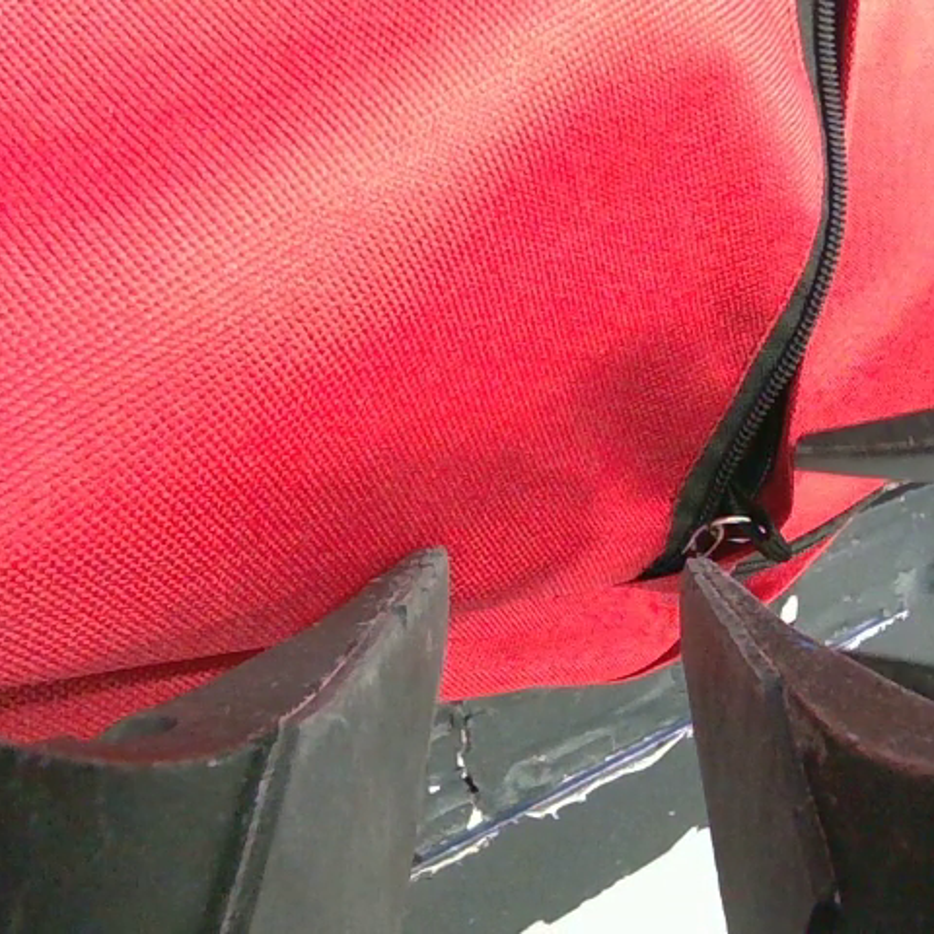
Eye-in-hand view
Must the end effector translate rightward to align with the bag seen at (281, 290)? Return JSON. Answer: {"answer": false}
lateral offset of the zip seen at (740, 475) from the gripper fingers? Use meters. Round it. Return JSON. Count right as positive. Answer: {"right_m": 0.04}
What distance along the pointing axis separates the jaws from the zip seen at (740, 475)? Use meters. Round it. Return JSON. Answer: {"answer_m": 0.03}
